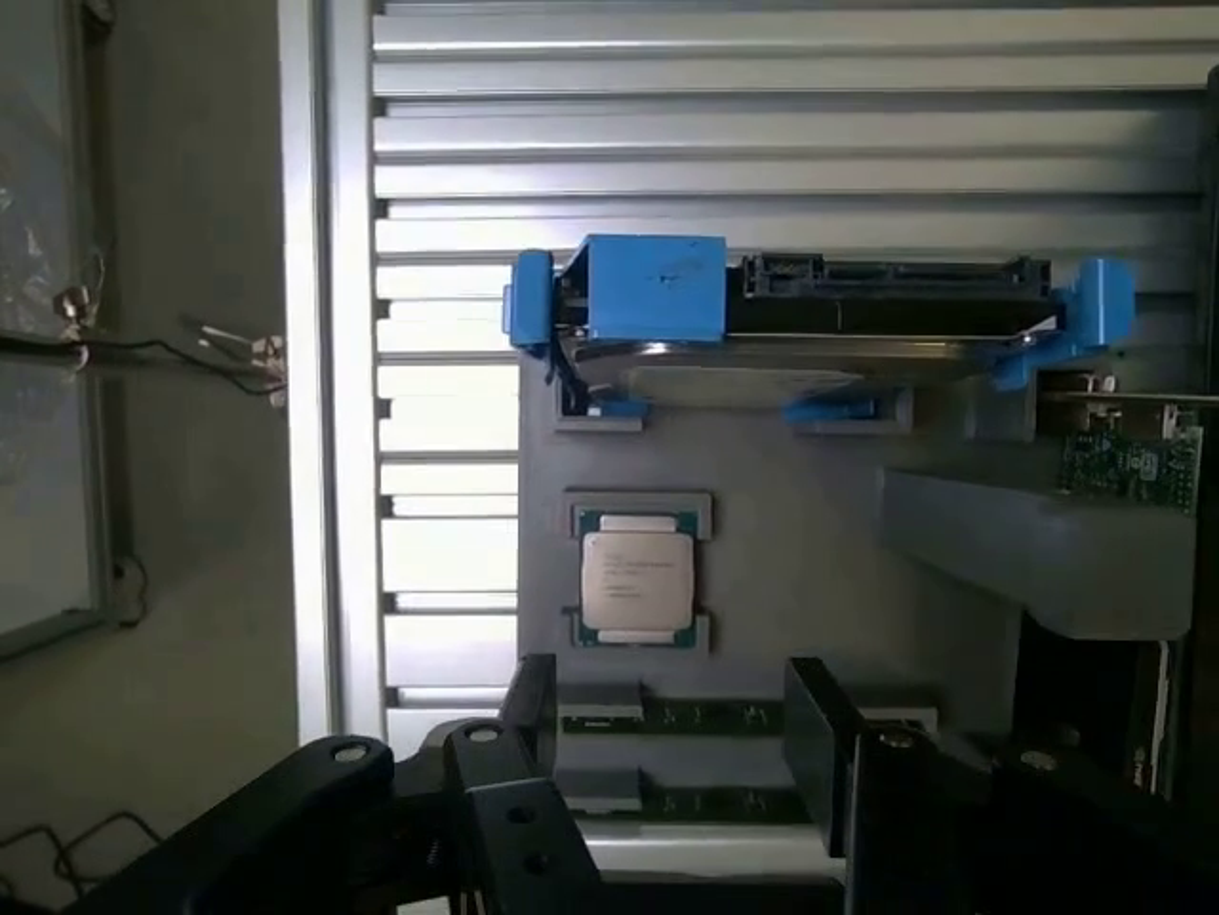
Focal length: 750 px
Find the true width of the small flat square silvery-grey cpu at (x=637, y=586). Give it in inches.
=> 1.7 inches
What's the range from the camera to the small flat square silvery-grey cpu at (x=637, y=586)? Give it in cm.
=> 28.4 centimeters
